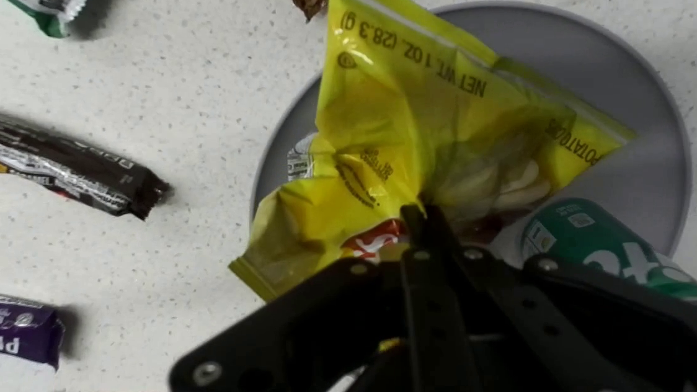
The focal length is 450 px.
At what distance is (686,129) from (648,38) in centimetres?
6.2

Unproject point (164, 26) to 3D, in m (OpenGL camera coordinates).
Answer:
(-0.097, 0.090, -0.238)

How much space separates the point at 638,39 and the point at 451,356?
24.6cm

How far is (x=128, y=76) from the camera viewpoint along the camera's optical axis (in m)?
0.25

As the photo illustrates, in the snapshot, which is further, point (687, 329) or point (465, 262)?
point (465, 262)

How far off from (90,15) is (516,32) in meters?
0.23

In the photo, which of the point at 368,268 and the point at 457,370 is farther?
the point at 368,268

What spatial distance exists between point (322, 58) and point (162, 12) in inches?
3.41

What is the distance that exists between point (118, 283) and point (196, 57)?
161 mm

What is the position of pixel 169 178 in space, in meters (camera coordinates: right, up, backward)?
(-0.108, 0.010, -0.273)

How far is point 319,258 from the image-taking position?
0.18 metres

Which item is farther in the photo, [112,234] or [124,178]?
[112,234]

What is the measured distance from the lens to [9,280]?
29.7 centimetres

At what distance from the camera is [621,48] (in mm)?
251

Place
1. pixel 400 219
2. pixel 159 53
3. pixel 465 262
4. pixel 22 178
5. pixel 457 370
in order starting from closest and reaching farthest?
pixel 457 370 → pixel 465 262 → pixel 400 219 → pixel 159 53 → pixel 22 178

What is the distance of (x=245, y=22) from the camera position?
0.24 meters

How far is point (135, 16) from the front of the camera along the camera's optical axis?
236 millimetres

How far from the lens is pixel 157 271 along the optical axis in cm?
29.8

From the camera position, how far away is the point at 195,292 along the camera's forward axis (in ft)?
1.00

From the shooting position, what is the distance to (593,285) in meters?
0.11

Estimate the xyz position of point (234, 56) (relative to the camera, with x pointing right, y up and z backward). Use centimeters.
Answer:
(-6.2, 7.6, -24.6)

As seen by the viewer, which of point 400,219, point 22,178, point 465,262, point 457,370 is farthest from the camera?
point 22,178

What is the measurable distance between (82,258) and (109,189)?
0.08 meters
